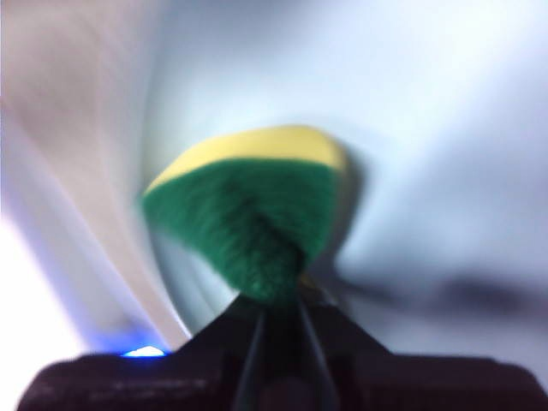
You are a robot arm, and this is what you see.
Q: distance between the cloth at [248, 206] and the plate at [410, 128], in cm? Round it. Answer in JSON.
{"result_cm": 6}
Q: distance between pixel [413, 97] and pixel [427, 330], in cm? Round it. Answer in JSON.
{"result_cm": 9}
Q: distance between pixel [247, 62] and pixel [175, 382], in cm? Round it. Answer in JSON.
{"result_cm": 11}
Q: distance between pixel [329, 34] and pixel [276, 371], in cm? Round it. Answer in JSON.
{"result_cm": 10}
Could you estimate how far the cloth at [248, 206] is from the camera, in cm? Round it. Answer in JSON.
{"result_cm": 13}
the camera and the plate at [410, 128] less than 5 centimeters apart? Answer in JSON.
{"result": false}
